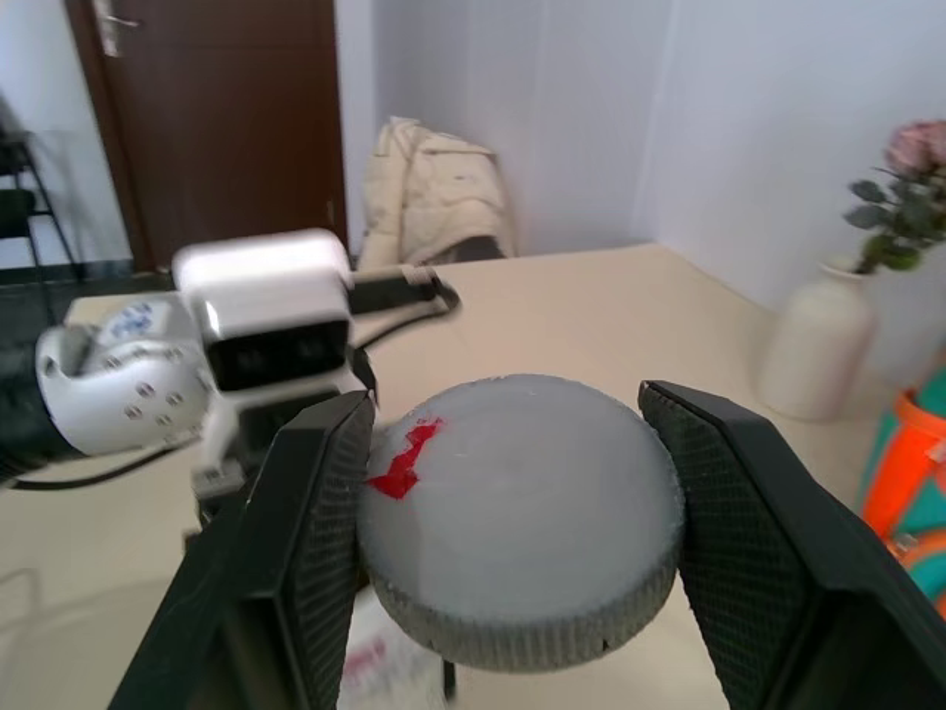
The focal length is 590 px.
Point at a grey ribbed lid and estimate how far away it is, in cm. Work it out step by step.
Position in the image: (523, 558)
Edge pixels: (358, 522), (682, 522)
Span in pixels = 682 - 358 = 324 px
Actual span: about 4.7 cm
Distance from the camera = focal length * actual span / span in pixels = 590 * 4.7 / 324 = 8.6 cm
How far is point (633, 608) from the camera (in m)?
0.075
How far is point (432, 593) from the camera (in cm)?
7.6
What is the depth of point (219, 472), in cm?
19.7
